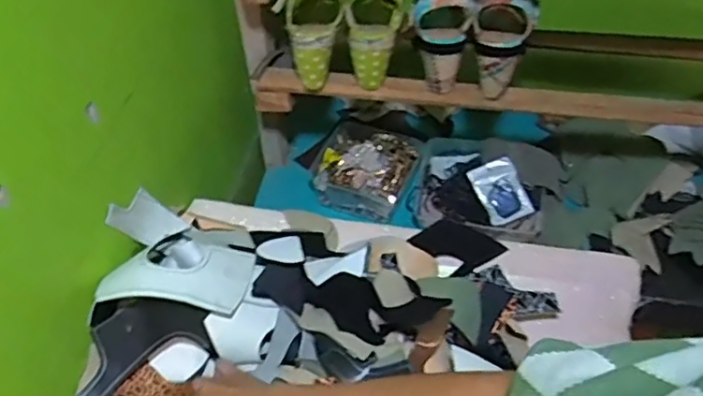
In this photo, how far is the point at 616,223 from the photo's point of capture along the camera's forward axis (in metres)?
1.015

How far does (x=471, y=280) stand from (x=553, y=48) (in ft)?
1.506

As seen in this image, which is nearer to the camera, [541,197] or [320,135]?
[541,197]

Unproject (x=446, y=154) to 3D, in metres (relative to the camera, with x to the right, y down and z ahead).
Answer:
(0.160, -0.073, 1.087)

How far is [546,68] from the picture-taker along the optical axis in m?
1.078

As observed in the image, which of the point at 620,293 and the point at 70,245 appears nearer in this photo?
the point at 70,245

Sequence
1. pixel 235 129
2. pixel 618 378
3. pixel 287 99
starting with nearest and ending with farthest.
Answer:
pixel 618 378 → pixel 287 99 → pixel 235 129

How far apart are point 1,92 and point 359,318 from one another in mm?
408

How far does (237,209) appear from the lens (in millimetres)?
888

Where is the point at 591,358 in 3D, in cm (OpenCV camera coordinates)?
(13.9, 9.4, 37.1)

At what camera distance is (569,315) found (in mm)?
789

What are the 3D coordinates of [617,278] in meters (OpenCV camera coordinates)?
(0.330, 0.101, 0.797)

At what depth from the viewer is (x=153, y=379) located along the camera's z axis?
0.689 meters

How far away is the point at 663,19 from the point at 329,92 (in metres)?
0.486

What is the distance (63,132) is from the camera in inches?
23.75

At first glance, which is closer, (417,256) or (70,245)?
(70,245)

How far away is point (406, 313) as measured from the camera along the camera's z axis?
2.256 ft

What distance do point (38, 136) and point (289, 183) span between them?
619 mm

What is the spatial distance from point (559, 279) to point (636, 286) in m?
0.091

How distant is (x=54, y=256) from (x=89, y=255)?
0.217ft

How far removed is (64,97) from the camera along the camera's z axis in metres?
0.603

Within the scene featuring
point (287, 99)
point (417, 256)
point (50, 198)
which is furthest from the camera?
point (287, 99)

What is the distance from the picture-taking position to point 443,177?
1089 mm
